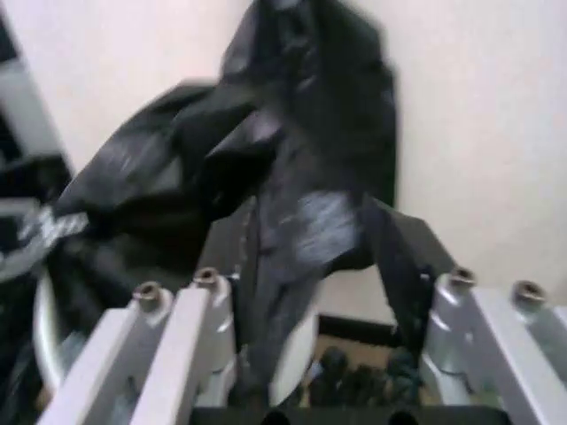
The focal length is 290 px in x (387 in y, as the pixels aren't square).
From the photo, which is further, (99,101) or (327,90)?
(99,101)

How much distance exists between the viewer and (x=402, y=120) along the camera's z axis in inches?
17.79

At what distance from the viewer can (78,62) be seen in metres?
0.582

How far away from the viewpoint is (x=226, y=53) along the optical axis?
1.583ft

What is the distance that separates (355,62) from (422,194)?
0.210m

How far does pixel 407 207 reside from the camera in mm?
506

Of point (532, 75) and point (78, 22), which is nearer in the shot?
point (532, 75)

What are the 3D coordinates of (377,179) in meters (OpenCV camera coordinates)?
(0.158, -0.042, 0.463)

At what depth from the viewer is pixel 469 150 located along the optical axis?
0.441 metres

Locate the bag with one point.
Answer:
(283, 222)

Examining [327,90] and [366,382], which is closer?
[327,90]

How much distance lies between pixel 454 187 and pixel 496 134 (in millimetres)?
81

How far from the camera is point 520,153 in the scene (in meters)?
0.422

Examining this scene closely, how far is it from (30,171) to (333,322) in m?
0.991

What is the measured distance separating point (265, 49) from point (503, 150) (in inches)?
14.72

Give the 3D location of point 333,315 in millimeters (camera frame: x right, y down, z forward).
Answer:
(126, 178, 673)

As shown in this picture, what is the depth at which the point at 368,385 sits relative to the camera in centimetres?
60.6

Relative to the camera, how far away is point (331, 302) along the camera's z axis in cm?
65.9
